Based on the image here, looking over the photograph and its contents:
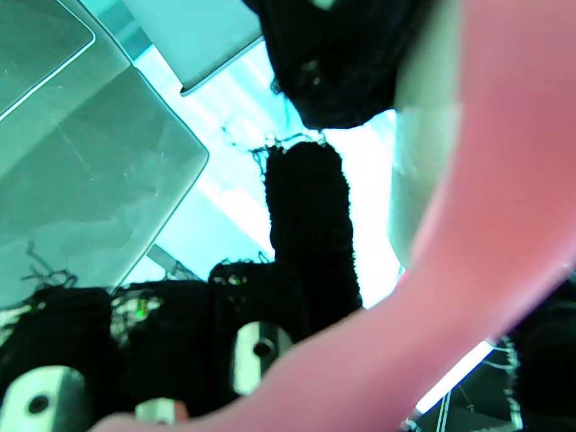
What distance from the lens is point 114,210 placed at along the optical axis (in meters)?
0.428

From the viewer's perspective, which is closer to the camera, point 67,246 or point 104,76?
point 67,246

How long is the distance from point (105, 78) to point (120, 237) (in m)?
0.210

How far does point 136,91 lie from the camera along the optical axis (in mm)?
467

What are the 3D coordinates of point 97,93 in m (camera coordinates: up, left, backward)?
(0.157, 0.245, -0.433)

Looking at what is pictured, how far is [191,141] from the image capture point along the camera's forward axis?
515 millimetres

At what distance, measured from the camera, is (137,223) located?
0.445 meters

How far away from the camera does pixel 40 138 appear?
0.383 metres

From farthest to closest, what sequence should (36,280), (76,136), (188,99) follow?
(188,99), (76,136), (36,280)

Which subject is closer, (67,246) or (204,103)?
(67,246)

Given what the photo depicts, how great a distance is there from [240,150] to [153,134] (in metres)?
0.153

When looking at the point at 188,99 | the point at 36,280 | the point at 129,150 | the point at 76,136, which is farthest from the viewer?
the point at 188,99

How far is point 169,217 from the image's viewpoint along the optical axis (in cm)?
47.8

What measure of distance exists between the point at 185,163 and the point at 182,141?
0.033 m

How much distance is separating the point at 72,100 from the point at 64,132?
4.4cm

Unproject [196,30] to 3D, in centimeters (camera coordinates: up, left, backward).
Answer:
(17.2, 8.6, -32.0)

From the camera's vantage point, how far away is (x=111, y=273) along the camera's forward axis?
41.7cm

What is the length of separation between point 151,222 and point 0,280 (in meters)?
0.174

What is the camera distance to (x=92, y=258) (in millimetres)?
404

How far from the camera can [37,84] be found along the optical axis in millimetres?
388

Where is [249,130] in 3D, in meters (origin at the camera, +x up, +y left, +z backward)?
(0.148, 0.068, -0.600)

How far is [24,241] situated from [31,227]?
1.7 cm

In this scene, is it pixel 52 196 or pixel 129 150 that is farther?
pixel 129 150
